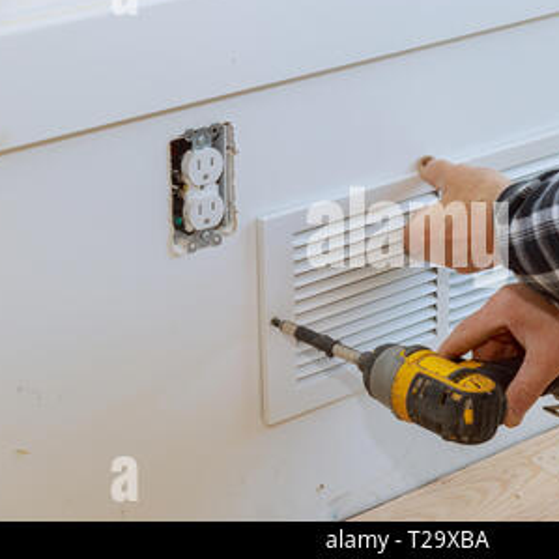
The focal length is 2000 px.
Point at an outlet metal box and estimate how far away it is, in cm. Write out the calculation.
Pixel: (202, 187)
Endpoints: (195, 251), (208, 126)
Size in the image = sqrt((208 - 195)^2 + (251 - 126)^2) = 126 px
Physical size: about 9.4 cm
Depth = focal length * physical size / size in the image = 2000 * 9.4 / 126 = 149.2 cm
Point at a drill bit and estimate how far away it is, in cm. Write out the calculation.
Pixel: (318, 341)
Endpoints: (272, 320), (359, 359)
Size in the image = sqrt((359 - 272)^2 + (359 - 320)^2) = 95 px
Physical size: about 7.6 cm
Depth = focal length * physical size / size in the image = 2000 * 7.6 / 95 = 160.0 cm
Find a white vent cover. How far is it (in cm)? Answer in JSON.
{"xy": [371, 286], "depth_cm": 163.9}
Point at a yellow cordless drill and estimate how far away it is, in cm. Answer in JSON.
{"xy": [477, 382], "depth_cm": 147.9}
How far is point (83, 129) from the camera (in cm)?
140.9
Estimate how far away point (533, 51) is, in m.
1.68
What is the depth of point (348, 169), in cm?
158.8
